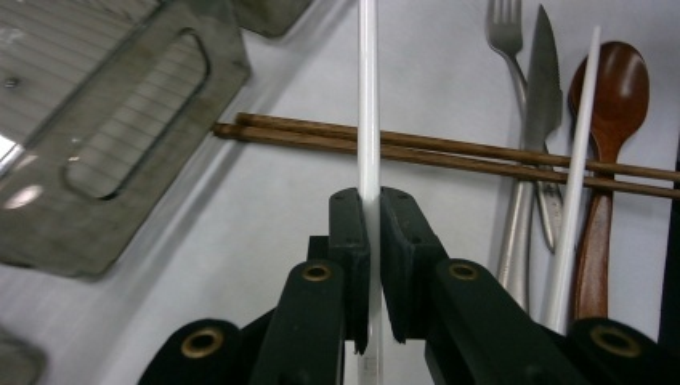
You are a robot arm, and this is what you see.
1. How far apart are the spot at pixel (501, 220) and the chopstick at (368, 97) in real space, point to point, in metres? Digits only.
0.120
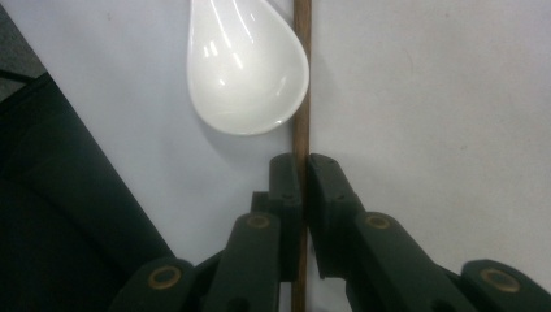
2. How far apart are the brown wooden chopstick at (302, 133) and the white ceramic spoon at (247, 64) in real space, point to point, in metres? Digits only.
0.032
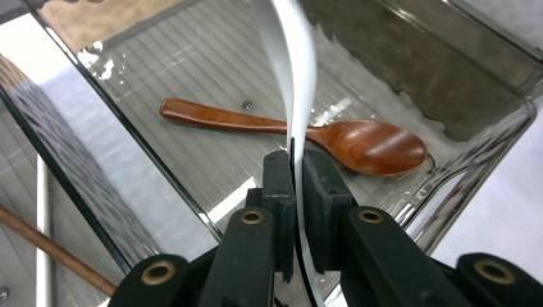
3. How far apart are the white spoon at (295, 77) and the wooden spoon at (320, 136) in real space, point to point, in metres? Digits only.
0.110
